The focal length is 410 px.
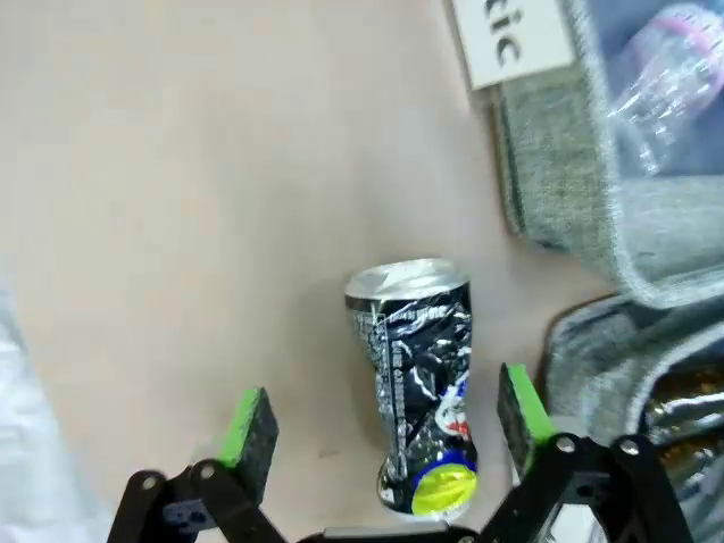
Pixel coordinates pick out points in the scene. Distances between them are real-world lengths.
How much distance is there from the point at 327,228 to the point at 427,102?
3.17 inches

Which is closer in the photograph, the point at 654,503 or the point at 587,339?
the point at 654,503

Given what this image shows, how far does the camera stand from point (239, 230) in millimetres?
199

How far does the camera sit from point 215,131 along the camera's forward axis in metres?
0.188

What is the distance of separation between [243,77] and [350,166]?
0.231ft

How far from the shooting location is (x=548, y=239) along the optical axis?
0.580ft

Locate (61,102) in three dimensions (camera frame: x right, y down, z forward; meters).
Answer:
(-0.170, -0.096, 0.175)

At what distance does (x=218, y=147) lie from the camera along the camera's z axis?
0.622 feet

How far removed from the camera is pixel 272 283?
0.206 metres

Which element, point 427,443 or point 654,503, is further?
point 427,443

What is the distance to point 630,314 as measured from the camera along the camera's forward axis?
0.201 metres

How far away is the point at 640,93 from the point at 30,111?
35.9cm

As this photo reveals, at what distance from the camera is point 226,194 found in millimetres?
195

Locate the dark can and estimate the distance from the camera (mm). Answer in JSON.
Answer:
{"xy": [416, 386], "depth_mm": 169}

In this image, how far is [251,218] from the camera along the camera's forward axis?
0.199 metres

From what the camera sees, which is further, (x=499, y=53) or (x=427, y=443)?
(x=427, y=443)

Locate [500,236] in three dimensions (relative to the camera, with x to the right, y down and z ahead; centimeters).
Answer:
(7.3, -1.8, 20.8)

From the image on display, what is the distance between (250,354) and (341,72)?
0.505ft
